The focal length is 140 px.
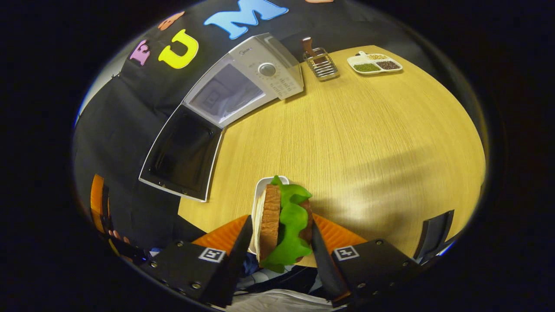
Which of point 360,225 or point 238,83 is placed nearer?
point 360,225

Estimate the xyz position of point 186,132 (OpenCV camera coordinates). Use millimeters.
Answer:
(-320, -105, 399)

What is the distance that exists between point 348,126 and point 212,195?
432 mm

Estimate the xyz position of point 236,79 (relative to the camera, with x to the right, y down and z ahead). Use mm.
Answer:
(-138, -298, 379)

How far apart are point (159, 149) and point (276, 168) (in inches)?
13.86

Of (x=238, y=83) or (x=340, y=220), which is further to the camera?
(x=238, y=83)

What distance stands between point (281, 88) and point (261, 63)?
9.9cm

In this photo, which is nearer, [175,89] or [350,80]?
[350,80]

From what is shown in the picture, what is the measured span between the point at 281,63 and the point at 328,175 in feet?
1.017

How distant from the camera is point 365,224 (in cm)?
14.6

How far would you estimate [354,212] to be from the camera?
0.165 meters

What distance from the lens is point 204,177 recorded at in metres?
0.410

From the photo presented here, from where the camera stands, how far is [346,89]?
27.3 centimetres

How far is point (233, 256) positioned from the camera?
6.8 centimetres

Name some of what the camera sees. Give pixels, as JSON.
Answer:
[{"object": "microwave", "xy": [247, 78]}, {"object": "small wire basket", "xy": [321, 63]}, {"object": "white plate", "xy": [258, 193]}]

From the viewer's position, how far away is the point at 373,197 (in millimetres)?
157

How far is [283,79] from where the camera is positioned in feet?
1.028

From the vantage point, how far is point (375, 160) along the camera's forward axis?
17.8 centimetres
